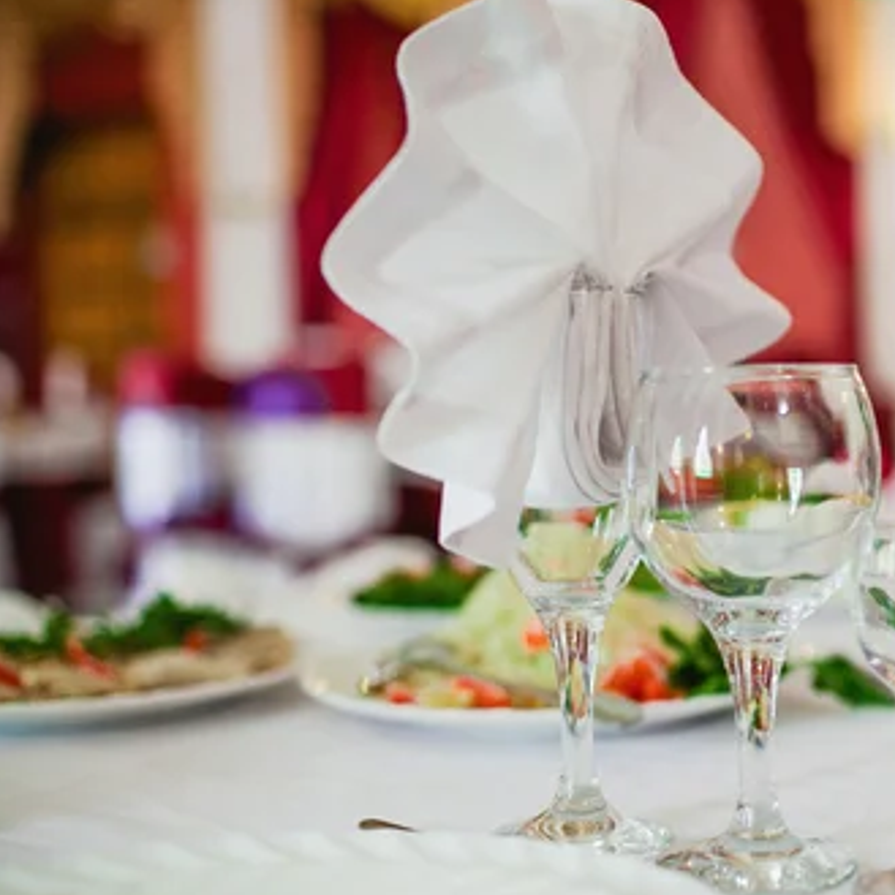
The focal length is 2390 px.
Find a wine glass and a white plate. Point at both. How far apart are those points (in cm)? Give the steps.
Wine glass: at (754, 561), depth ≈ 74.5 cm
White plate: at (482, 722), depth ≈ 91.5 cm
Gap across the image ≈ 12.4 cm
Depth gap = 91.5 - 74.5 = 17.0 cm
Total distance = √(gap across the image² + depth gap²) = √(12.4² + 17.0²) = 21.0 cm
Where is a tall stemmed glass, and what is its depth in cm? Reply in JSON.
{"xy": [580, 616], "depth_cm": 80.6}
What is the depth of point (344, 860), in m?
0.72
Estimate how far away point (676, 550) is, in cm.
75.0
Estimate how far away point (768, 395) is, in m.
0.74
